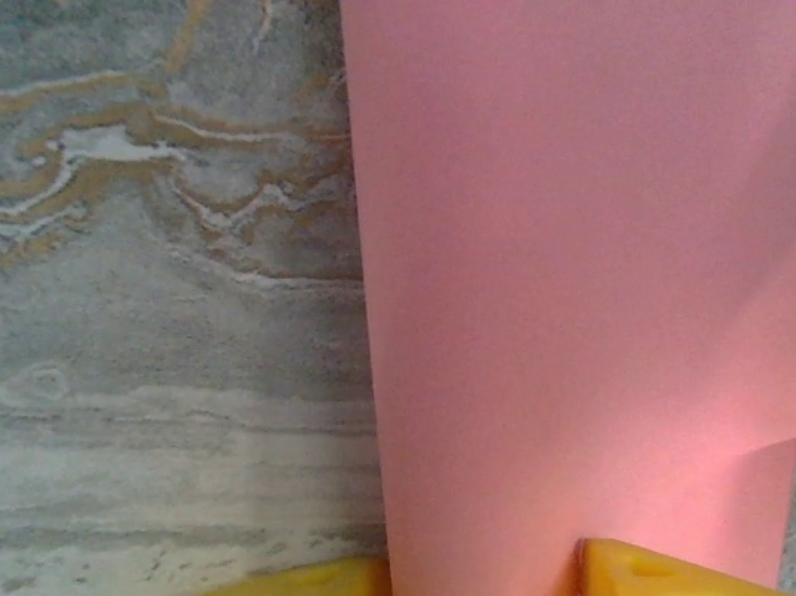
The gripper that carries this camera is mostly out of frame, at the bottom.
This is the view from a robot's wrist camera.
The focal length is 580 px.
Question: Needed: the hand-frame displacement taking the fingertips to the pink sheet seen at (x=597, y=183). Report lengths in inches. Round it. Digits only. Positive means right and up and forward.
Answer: [+1, +2, +1]

